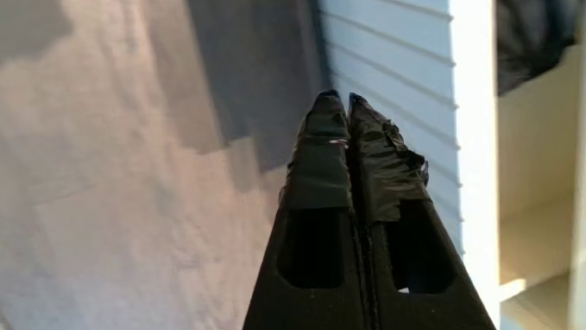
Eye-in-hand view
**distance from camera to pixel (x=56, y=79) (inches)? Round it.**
23

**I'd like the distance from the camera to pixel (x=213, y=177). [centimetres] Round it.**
69

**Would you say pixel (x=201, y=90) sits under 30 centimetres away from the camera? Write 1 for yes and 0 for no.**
0

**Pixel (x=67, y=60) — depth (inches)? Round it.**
23

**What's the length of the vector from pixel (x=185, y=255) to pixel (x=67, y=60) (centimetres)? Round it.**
28

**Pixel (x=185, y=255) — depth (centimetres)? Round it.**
72

